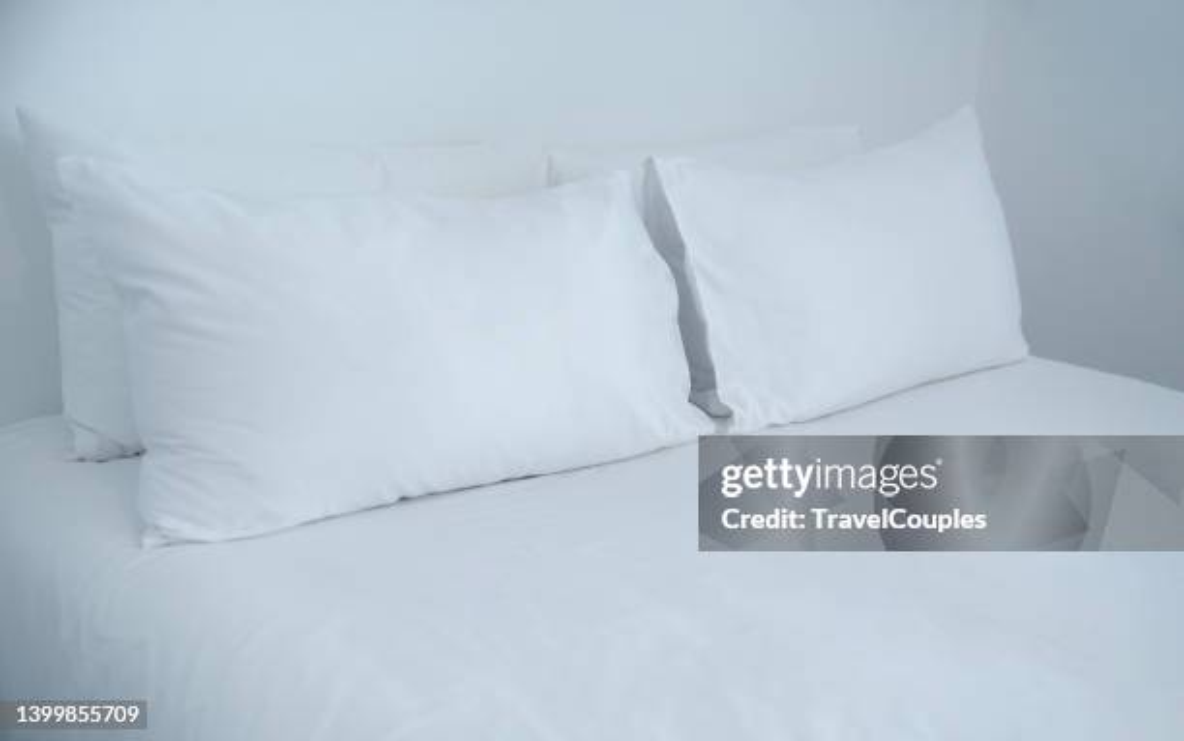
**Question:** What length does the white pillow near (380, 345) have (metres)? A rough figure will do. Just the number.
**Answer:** 0.7

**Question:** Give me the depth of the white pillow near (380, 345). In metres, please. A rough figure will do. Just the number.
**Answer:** 2.2

